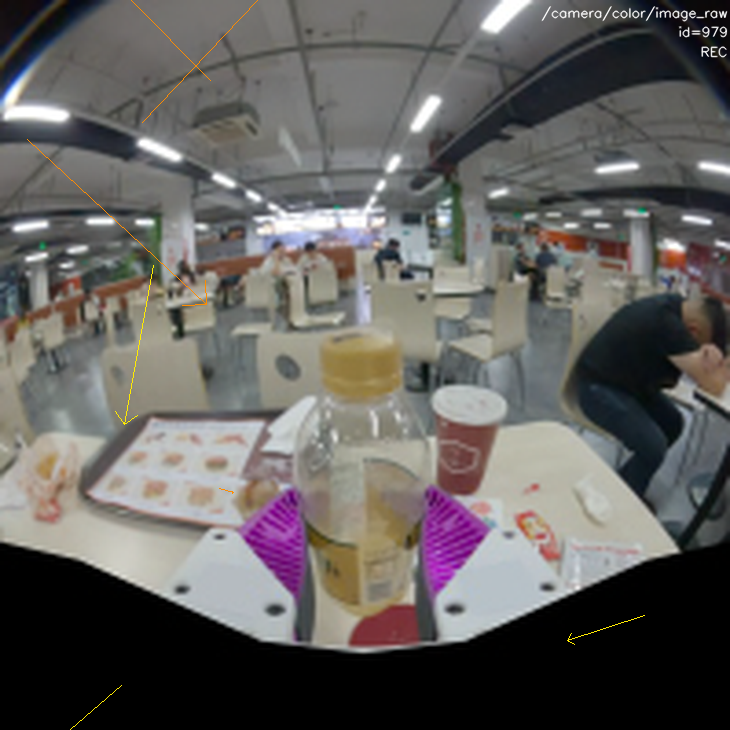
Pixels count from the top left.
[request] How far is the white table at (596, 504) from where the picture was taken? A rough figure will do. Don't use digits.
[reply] Three hundred millimetres.
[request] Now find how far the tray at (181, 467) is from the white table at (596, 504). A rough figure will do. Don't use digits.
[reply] Five hundred ninety-seven millimetres.
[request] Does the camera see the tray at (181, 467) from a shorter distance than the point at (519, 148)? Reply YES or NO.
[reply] YES.
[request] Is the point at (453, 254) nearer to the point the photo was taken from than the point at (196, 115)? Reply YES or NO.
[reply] NO.
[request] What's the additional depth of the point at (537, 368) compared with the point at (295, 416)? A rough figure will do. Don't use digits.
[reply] Two thousand two hundred forty millimetres.
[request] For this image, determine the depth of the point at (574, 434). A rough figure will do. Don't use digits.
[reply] Four hundred sixty-two millimetres.
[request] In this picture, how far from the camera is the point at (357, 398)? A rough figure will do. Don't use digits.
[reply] Ninety-seven millimetres.
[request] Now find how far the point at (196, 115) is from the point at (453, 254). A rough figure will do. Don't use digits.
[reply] Five thousand three hundred ninety-five millimetres.
